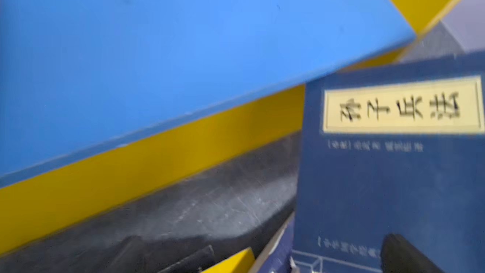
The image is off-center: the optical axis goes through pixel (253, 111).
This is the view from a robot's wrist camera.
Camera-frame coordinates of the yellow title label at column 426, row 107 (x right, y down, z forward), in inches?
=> (3.9, -0.1, 5.7)
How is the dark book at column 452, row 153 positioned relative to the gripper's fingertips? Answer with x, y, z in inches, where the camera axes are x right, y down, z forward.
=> (4.2, -1.2, 1.5)
